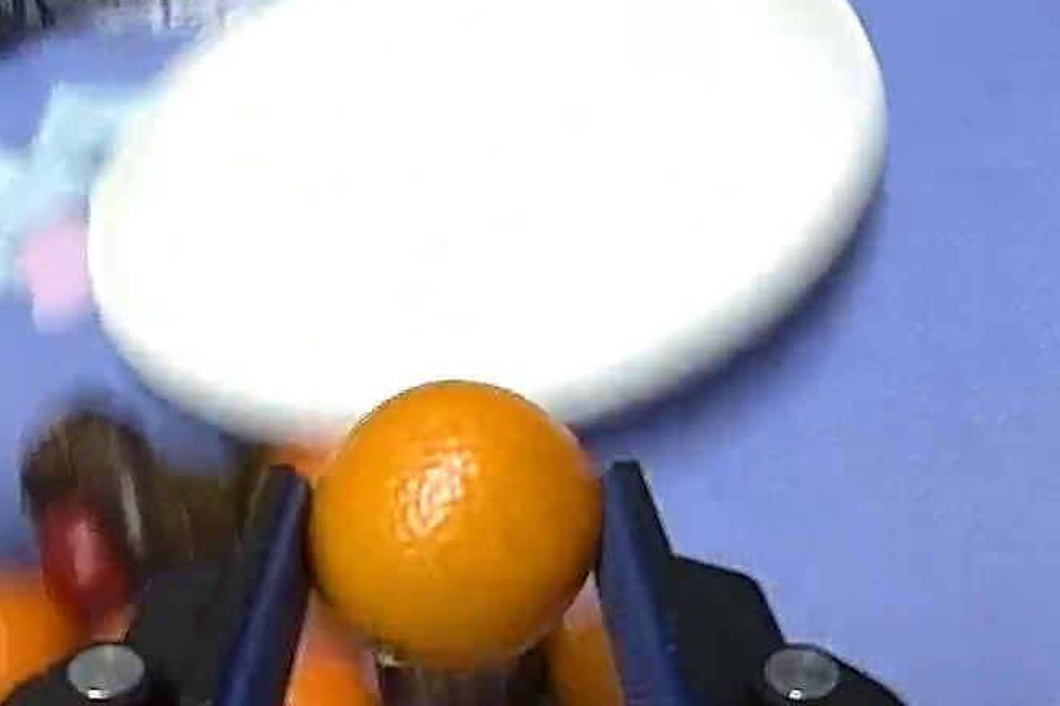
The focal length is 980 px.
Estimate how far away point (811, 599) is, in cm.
19.3
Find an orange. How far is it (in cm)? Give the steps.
Pixel: (458, 519)
Edge pixels: (361, 636), (548, 418)
Size in the image = sqrt((548 - 361)^2 + (636 - 418)^2) = 287 px
Physical size ≈ 3.4 cm
Distance = focal length * physical size / size in the image = 980 * 3.4 / 287 = 11.6 cm
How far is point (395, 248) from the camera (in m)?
0.308
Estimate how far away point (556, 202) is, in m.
0.302
